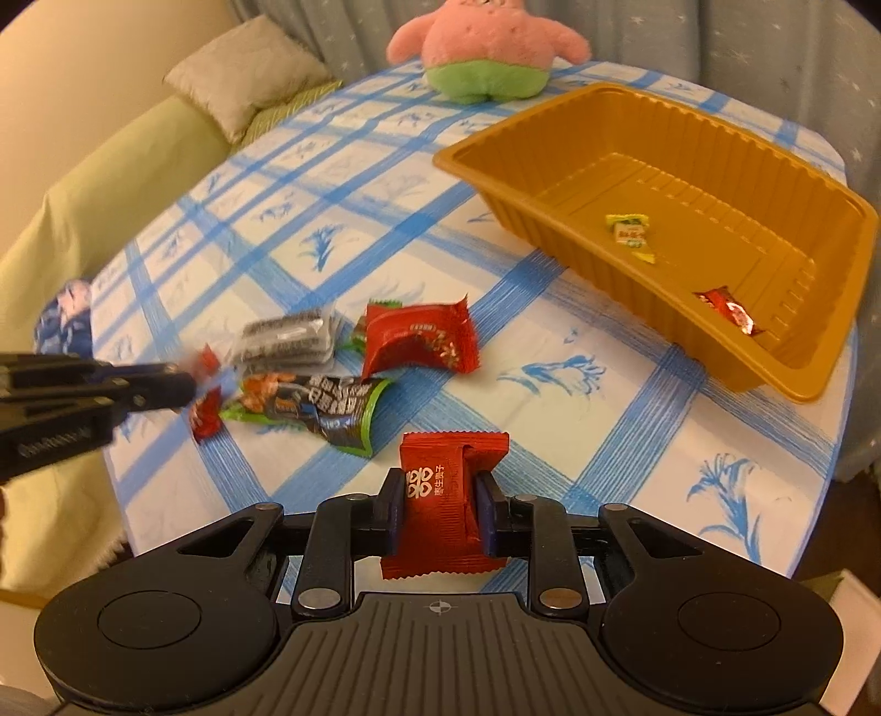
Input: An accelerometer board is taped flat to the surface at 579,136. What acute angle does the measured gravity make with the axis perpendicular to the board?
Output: 73°
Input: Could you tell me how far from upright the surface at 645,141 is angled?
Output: 11°
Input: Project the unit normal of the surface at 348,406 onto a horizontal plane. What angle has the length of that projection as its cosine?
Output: 71°
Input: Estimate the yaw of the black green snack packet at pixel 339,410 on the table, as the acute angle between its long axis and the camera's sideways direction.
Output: 15°
